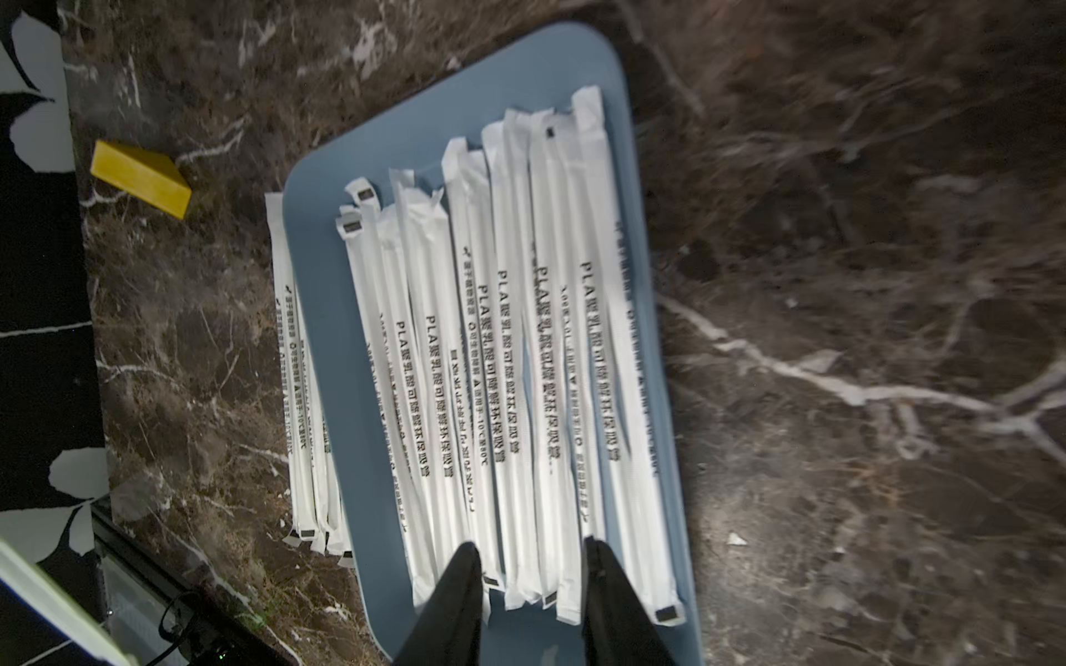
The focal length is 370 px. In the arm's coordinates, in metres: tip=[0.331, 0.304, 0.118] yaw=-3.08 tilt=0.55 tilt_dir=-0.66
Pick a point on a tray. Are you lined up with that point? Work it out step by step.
Tray: pixel (531, 77)
Where the gripper would land: (611, 433)
Gap right in the image ~ -0.034 m
Gap up in the image ~ 0.147 m
Image right, in the arm's axes = (cos(yaw), sin(yaw)) = (cos(-3.08), sin(-3.08)) = (-0.998, -0.062)
Image up, in the arm's axes = (-sin(yaw), cos(yaw)) = (0.062, -0.998)
Move = gap right * image right + gap up * image up = -0.034 * (-0.998, -0.062) + 0.147 * (0.062, -0.998) = (0.043, -0.145) m
Target = tip + move = (0.331, 0.304) + (0.043, -0.145) = (0.374, 0.159) m
Length of the move = sqrt(0.043**2 + (-0.145)**2) = 0.151 m
Lined up (within 0.02 m)? 0.151 >= 0.02, so no
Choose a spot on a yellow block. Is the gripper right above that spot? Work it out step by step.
Yellow block: pixel (142, 172)
Where the gripper would land: (611, 433)
Gap right in the image ~ -0.369 m
Gap up in the image ~ 0.151 m
Image right, in the arm's axes = (cos(yaw), sin(yaw)) = (cos(-3.08), sin(-3.08)) = (-0.998, -0.062)
Image up, in the arm's axes = (-sin(yaw), cos(yaw)) = (0.062, -0.998)
Move = gap right * image right + gap up * image up = -0.369 * (-0.998, -0.062) + 0.151 * (0.062, -0.998) = (0.378, -0.128) m
Target = tip + move = (0.331, 0.304) + (0.378, -0.128) = (0.709, 0.176) m
Length of the move = sqrt(0.378**2 + (-0.128)**2) = 0.399 m
Lined up (within 0.02 m)? 0.399 >= 0.02, so no
